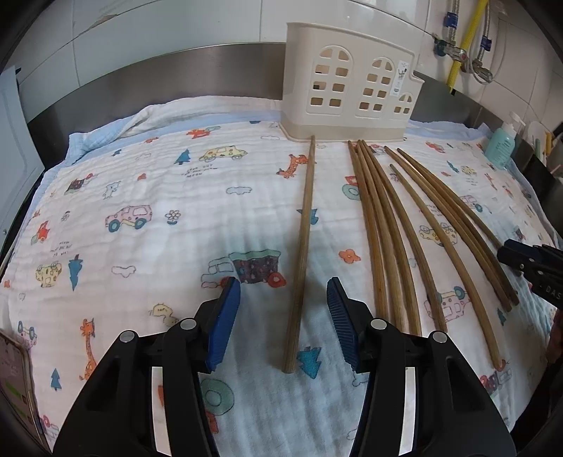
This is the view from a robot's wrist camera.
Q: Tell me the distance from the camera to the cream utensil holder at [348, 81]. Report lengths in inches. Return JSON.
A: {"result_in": 7.4}
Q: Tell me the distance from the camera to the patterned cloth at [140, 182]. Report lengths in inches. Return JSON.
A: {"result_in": 7.2}
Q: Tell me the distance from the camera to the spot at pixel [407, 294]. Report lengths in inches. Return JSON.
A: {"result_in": 5.0}
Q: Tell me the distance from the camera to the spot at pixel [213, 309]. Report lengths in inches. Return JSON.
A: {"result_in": 3.4}
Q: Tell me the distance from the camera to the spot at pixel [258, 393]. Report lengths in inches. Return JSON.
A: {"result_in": 3.4}
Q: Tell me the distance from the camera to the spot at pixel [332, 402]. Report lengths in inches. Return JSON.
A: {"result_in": 3.3}
